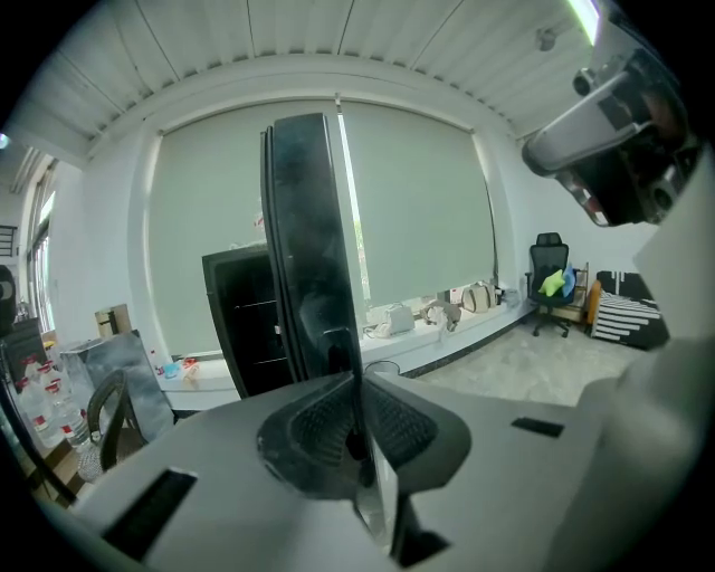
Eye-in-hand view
From the lens, the fridge door at 307,247 is about 10.5 centimeters away.
From the viewpoint of this photo, the spot at 504,229 is 154.4 centimeters away.
Checking the spot at 370,144 against the spot at 276,229, the farther from the camera turns out to be the spot at 370,144.
From the camera's viewpoint, the farther of the spot at 445,263 and the spot at 205,364 is the spot at 445,263.
From the viewpoint of this photo, the spot at 340,150 is 113.7 centimeters away.
The distance between the lens and the spot at 460,275 is 154.4 centimeters.
